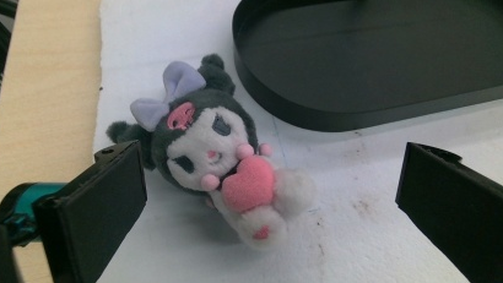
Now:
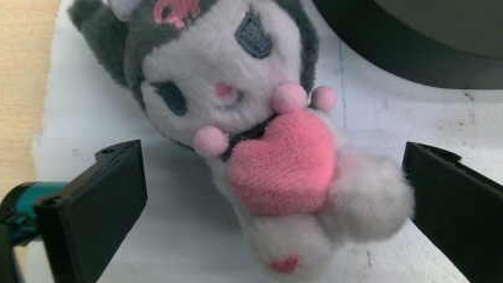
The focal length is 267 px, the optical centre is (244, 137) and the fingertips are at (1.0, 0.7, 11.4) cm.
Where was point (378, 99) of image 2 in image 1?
[304, 147]
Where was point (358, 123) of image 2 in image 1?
[295, 163]
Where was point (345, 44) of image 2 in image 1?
[277, 118]
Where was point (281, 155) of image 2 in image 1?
[246, 176]
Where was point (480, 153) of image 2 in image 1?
[373, 166]
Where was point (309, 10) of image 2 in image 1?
[252, 106]
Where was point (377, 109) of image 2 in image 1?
[304, 153]
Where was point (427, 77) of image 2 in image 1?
[329, 127]
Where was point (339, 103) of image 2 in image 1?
[279, 153]
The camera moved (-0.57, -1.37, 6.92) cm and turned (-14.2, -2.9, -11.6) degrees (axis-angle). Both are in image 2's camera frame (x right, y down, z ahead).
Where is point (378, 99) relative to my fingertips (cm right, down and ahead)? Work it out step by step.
Match in image 1: (304, 147)
Lens distortion: small
Without the rotation = (304, 147) rotated by (14.2, 2.9, 11.6) degrees = (323, 94)
Parallax in x = 323 - 378 = -55 px
Pixels from centre = 323 - 244 = 79 px
Depth = (focal length · move right - pixels from centre · move ahead) / parallax = (267 · (-0.57) - 79 · 6.92) / (-55) = (-152.19 - 546.68) / (-55) = -698.87 / (-55) = 12.7 cm
Right of the camera = (x - centre x) · depth / focal length = (378 - 244) · 12.7 / 267 = 6.4 cm
Down from the camera = (y - centre y) · depth / focal length = (99 - 137) · 12.7 / 267 = -1.8 cm
Offset = (right, down, depth) - fingertips = (6.4, -1.8, 12.7) - (1.0, 0.7, 11.4) = (5.4, -2.5, 1.3) cm
Between the fingers? no
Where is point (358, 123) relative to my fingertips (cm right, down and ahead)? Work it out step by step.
Match in image 1: (295, 163)
Lens distortion: small
Without the rotation = (295, 163) rotated by (14.2, 2.9, 11.6) degrees = (310, 108)
Parallax in x = 310 - 358 = -48 px
Pixels from centre = 310 - 244 = 66 px
Depth = (focal length · move right - pixels from centre · move ahead) / parallax = (267 · (-0.57) - 66 · 6.92) / (-48) = (-152.19 - 456.72) / (-48) = -608.91 / (-48) = 12.7 cm
Right of the camera = (x - centre x) · depth / focal length = (358 - 244) · 12.7 / 267 = 5.4 cm
Down from the camera = (y - centre y) · depth / focal length = (123 - 137) · 12.7 / 267 = -0.7 cm
Offset = (right, down, depth) - fingertips = (5.4, -0.7, 12.7) - (1.0, 0.7, 11.4) = (4.4, -1.4, 1.3) cm
Between the fingers? no
